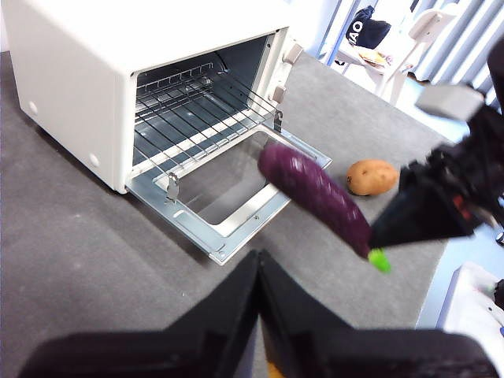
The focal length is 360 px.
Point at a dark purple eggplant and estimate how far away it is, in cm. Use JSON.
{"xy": [289, 169], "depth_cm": 31.9}
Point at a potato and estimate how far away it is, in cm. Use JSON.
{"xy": [370, 176], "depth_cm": 59.3}
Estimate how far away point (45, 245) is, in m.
0.407
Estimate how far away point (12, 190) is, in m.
0.442
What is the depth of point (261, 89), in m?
0.604
